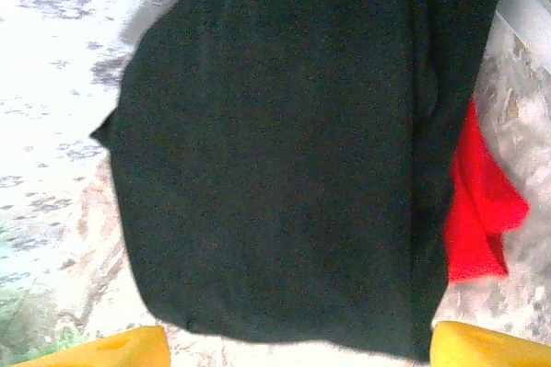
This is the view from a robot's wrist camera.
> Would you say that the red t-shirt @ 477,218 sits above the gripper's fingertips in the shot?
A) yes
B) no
A) yes
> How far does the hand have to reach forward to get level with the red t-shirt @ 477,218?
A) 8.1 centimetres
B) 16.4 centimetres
A) 8.1 centimetres
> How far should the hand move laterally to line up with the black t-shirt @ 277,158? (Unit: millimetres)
Left: 10 millimetres
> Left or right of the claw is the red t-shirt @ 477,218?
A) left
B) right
B) right
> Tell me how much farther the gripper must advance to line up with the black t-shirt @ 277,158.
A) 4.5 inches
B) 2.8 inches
A) 4.5 inches
